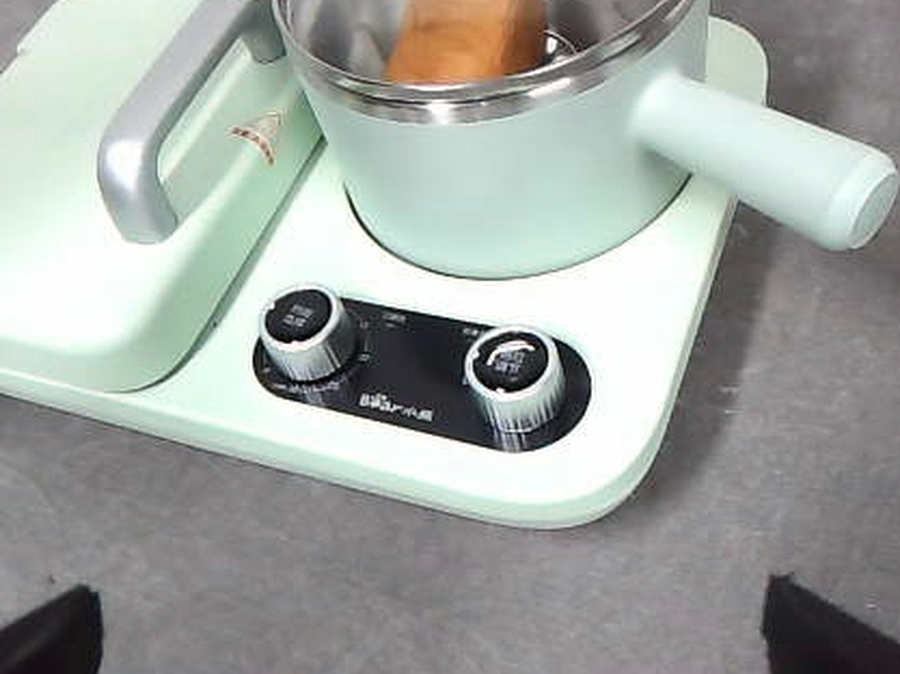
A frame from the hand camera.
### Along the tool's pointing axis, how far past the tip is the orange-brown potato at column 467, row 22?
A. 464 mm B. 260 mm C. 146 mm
B. 260 mm

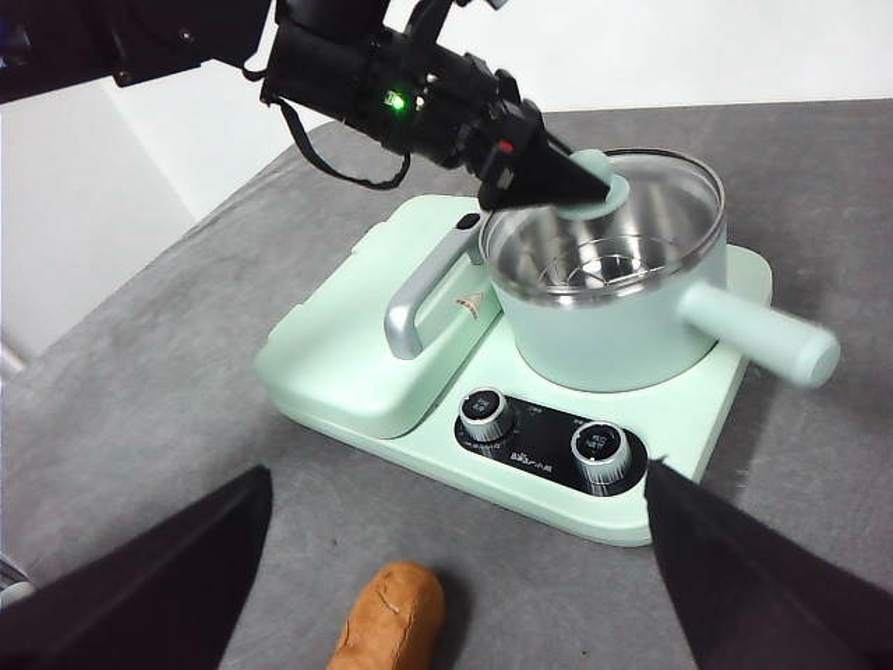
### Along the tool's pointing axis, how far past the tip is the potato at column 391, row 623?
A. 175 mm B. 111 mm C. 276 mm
A. 175 mm

